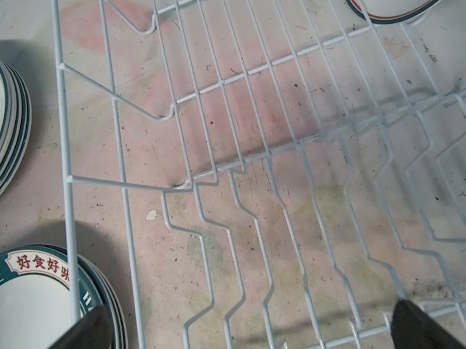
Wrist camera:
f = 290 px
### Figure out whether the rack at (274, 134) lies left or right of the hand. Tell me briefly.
To reach the rack at (274, 134), the hand has to go right.

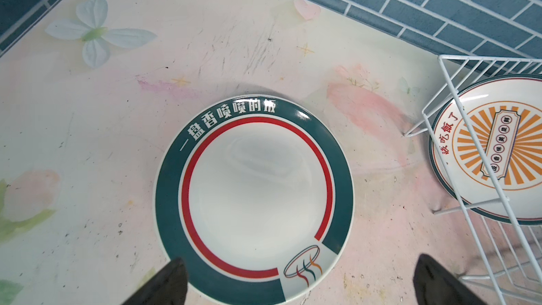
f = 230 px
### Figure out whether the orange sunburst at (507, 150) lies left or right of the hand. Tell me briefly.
To reach the orange sunburst at (507, 150), the hand has to go right.

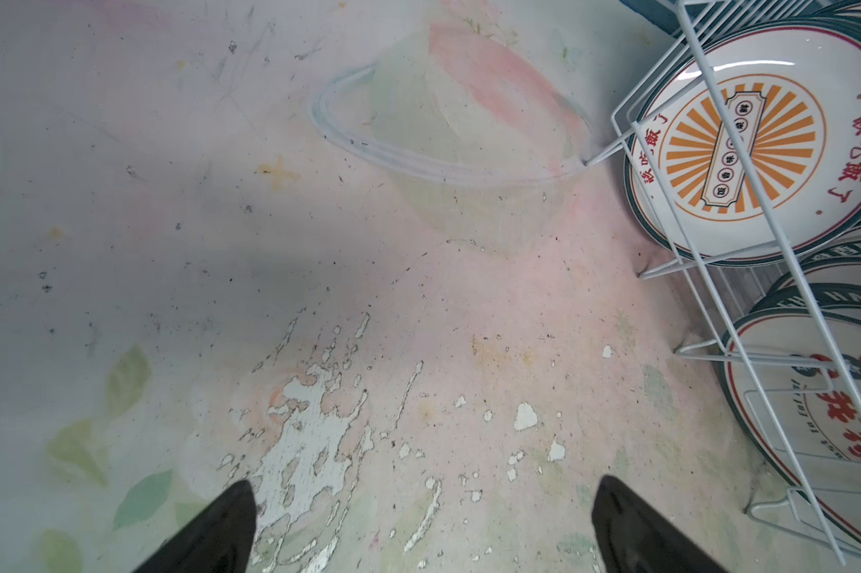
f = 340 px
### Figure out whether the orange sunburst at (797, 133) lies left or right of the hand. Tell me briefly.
To reach the orange sunburst at (797, 133), the hand has to go right.

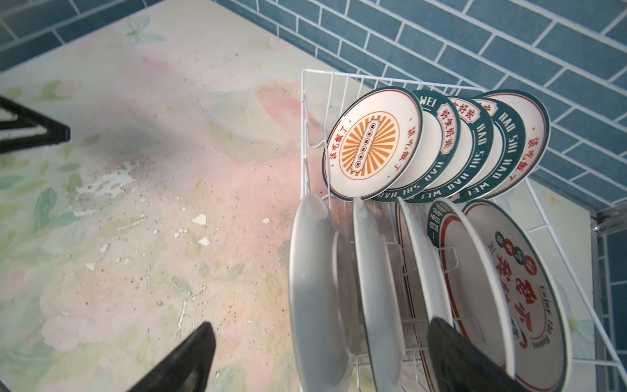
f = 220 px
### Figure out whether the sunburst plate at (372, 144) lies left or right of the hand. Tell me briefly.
To reach the sunburst plate at (372, 144), the hand has to go right.

